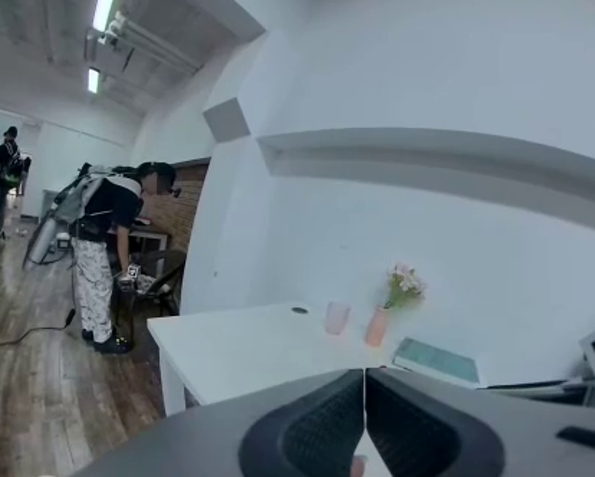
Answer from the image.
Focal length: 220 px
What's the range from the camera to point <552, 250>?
It's about 36.5 cm away.
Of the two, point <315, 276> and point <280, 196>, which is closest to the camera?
Should be point <315, 276>.
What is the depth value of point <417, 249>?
The camera is 66.7 cm from point <417, 249>.
